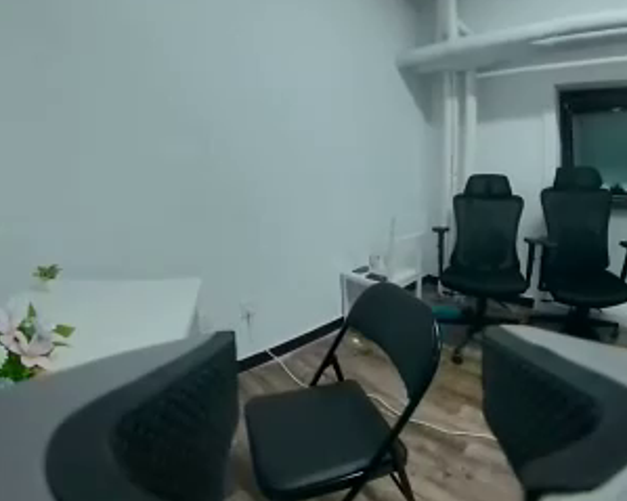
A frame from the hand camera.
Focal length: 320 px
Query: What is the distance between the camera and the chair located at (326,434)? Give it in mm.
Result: 891 mm
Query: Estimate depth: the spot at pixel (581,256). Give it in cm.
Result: 173.3 cm
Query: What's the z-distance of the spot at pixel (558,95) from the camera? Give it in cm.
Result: 185.9 cm
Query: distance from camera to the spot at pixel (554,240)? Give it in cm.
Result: 182.4 cm
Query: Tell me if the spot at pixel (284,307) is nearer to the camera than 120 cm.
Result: no
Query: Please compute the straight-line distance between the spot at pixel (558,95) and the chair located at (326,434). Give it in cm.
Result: 278.6 cm
